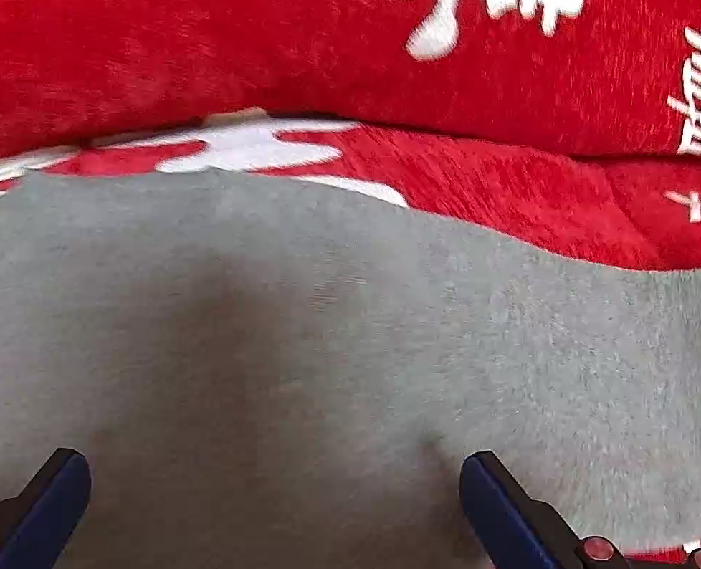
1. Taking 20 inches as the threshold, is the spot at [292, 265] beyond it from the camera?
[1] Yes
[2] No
[2] No
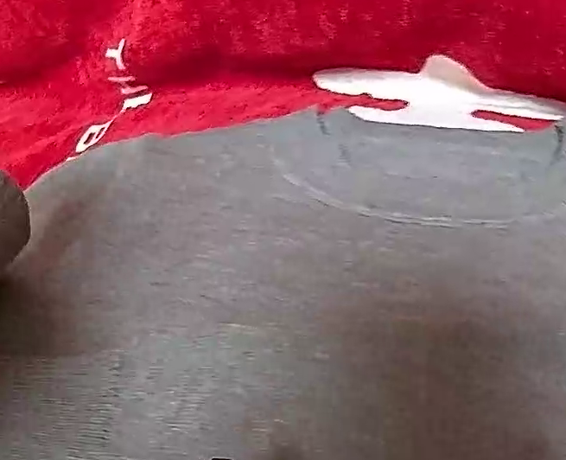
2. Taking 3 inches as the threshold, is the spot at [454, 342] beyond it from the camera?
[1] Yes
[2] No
[1] Yes
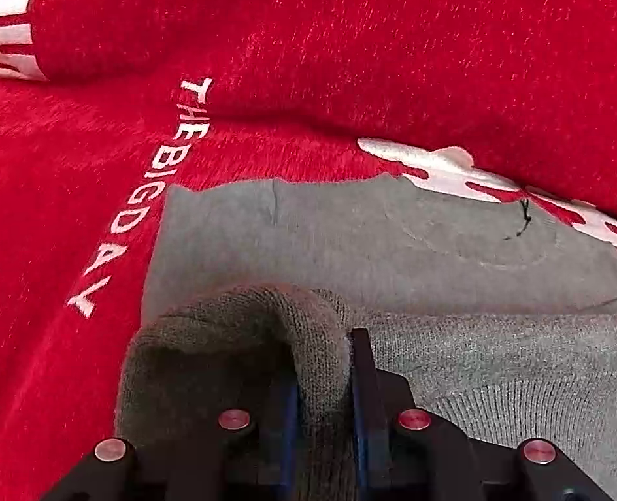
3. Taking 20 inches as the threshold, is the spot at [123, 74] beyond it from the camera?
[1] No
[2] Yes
[1] No
